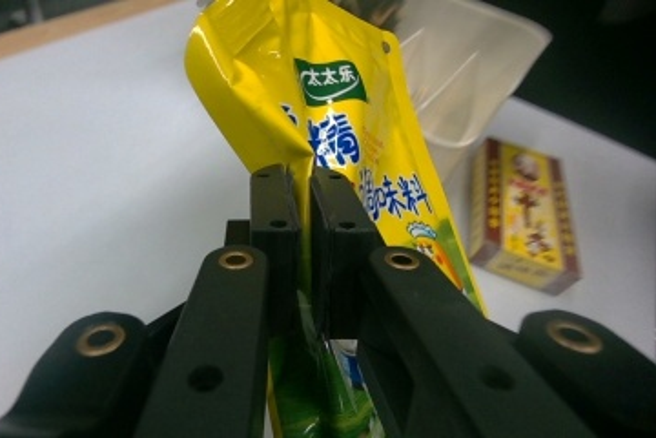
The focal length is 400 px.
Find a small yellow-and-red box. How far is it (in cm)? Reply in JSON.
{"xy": [525, 214], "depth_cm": 26.3}
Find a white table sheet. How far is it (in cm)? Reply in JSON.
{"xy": [51, 183], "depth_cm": 25.1}
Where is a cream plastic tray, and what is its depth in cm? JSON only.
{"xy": [471, 62], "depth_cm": 31.7}
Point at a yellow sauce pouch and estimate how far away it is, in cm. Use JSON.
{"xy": [341, 137], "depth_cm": 13.4}
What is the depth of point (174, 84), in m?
0.343
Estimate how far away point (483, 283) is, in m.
0.251
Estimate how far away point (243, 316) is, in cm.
6.3
